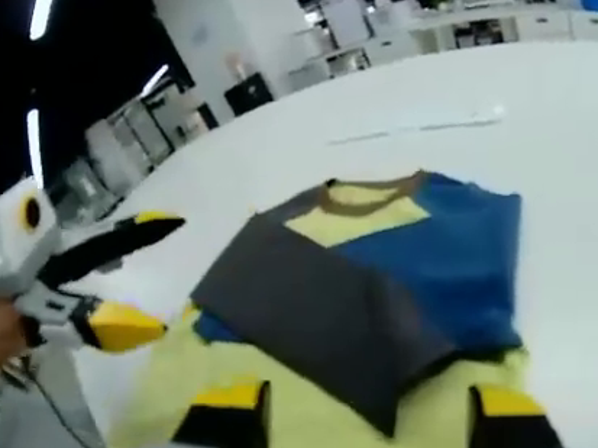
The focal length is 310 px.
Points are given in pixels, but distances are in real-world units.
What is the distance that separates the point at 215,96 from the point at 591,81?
3314mm

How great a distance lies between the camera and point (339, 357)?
0.198 metres

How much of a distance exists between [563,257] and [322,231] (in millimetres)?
234

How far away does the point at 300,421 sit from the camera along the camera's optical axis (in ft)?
0.582

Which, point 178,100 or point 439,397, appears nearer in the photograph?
point 439,397

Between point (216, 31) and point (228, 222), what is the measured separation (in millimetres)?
2889

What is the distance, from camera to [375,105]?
1.911 feet

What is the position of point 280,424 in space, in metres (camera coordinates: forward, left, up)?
(0.183, 0.020, -0.139)

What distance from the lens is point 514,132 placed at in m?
0.289

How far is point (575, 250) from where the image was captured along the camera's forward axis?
15.2cm

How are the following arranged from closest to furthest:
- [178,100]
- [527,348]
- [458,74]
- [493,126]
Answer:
[527,348], [493,126], [458,74], [178,100]

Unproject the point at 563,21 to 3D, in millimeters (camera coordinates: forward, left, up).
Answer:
(1094, -1618, 1432)

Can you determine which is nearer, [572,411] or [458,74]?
[572,411]

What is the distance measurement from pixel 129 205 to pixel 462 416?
5.068ft

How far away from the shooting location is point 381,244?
263mm

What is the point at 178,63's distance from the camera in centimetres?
299.3

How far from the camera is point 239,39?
98.02 inches

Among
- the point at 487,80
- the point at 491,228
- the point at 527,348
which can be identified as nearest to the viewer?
the point at 527,348

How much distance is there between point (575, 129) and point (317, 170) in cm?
36.6

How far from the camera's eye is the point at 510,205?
211 millimetres

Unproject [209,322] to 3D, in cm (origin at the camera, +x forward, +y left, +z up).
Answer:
(30.0, 9.7, -10.0)

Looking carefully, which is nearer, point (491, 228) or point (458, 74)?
point (491, 228)

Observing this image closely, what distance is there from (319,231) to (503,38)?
15.228ft
